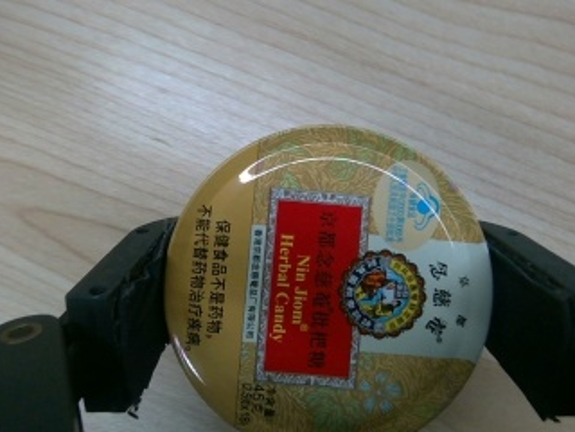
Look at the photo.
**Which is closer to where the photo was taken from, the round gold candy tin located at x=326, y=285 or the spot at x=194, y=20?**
round gold candy tin located at x=326, y=285

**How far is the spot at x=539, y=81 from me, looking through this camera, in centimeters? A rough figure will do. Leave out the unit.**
12

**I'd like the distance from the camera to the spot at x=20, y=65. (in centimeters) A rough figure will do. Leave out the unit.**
11

